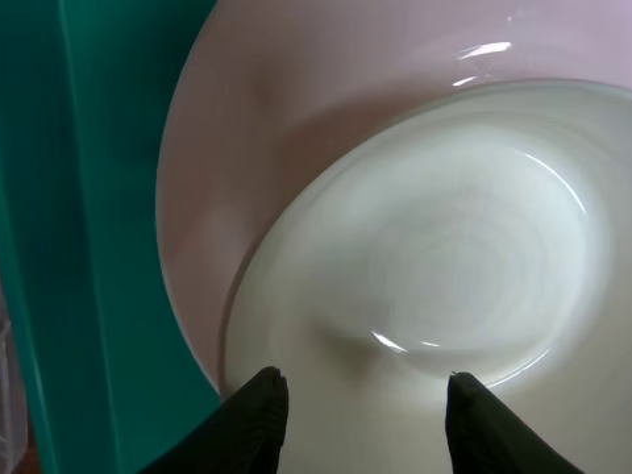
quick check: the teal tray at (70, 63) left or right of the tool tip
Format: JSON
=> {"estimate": "left"}
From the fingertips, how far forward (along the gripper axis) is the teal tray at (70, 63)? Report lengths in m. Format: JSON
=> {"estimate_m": 0.04}
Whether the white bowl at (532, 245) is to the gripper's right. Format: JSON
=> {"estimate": true}
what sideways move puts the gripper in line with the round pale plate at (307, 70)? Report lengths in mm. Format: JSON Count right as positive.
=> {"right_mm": -14}
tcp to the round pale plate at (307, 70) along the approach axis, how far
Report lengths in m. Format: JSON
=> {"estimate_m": 0.04}
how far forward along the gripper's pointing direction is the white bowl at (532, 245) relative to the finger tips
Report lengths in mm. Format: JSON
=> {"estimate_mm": 42}
